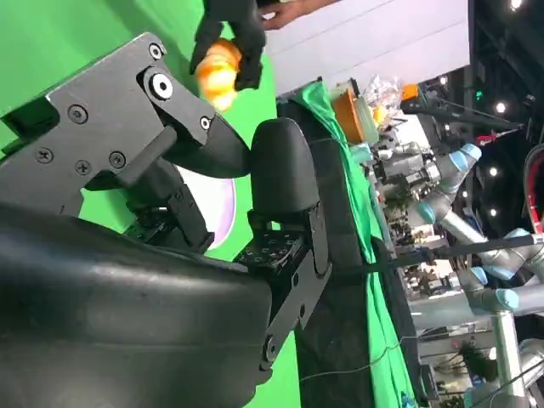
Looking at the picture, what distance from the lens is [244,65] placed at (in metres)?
0.39
